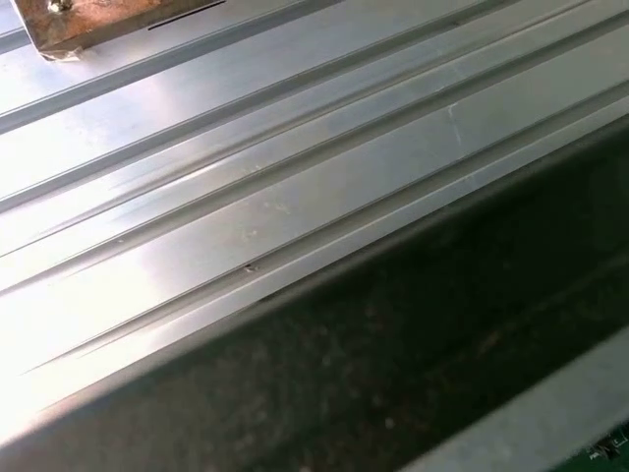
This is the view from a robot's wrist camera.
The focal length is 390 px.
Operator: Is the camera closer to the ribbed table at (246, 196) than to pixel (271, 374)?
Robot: no
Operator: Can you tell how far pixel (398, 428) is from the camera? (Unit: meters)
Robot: Depth: 0.156 m.
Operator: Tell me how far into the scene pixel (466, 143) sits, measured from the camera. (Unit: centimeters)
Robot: It's 21.8 cm away.
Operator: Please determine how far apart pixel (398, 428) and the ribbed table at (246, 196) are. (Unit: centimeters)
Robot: roughly 12.9 cm
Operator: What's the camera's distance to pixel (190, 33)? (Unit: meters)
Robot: 0.204 m from the camera.
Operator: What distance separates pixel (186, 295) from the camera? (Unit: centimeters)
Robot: Pixel (186, 295) sits about 19.5 cm away.
